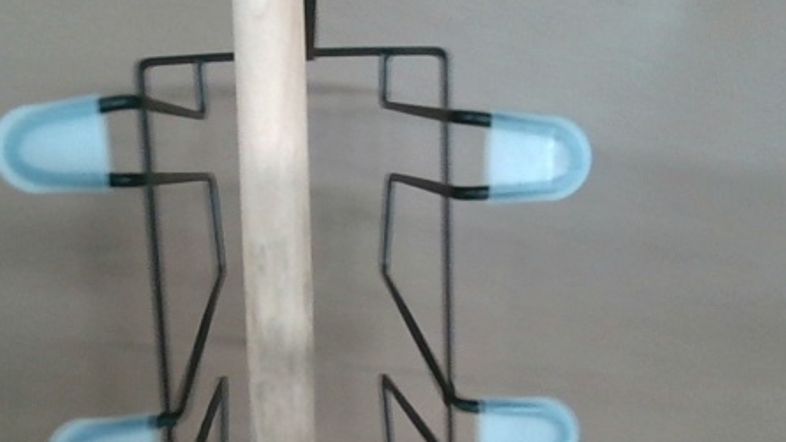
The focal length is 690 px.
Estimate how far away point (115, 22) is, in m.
0.359
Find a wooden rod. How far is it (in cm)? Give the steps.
Pixel: (270, 78)
Opposite edges: (248, 305), (311, 302)
Size in pixels = sqrt((311 - 248)**2 + (305 - 302)**2) = 63 px
Physical size ~ 1.3 cm
Depth = focal length * physical size / size in pixels = 690 * 1.3 / 63 = 14.2 cm
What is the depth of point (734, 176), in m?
0.405
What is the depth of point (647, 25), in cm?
38.3
